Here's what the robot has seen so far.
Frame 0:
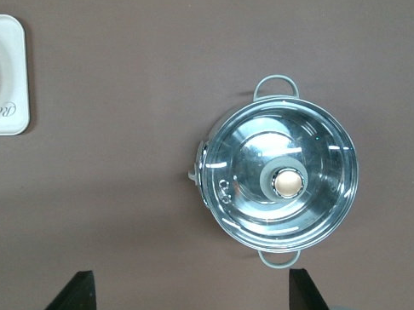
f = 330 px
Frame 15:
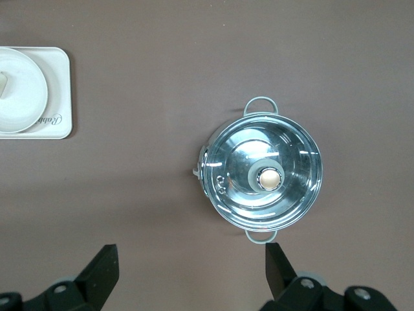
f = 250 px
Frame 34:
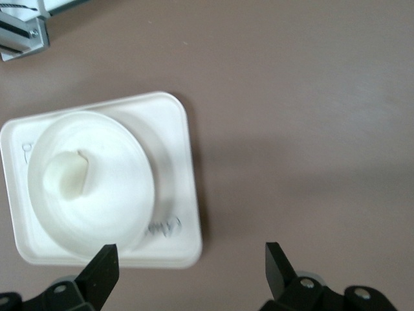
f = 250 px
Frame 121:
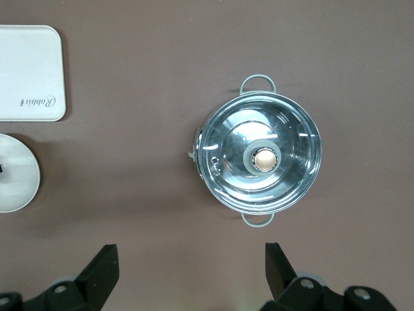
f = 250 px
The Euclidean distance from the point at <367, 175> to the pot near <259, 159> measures 0.364 meters.
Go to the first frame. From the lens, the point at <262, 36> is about 0.614 meters away.
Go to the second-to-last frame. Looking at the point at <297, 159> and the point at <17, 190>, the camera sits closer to the point at <297, 159>.
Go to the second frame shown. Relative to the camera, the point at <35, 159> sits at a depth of 0.628 meters.
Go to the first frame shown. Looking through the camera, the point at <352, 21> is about 0.609 meters away.
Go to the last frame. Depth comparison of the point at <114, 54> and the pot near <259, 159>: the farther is the point at <114, 54>.
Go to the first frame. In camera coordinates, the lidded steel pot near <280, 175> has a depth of 0.455 meters.
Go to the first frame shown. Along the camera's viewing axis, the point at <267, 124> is 0.596 meters out.
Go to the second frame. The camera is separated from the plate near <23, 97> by 0.610 meters.
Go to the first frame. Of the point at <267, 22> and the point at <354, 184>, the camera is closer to the point at <354, 184>.
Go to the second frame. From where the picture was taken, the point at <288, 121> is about 0.502 meters away.
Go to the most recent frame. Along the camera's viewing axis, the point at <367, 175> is 0.625 meters out.
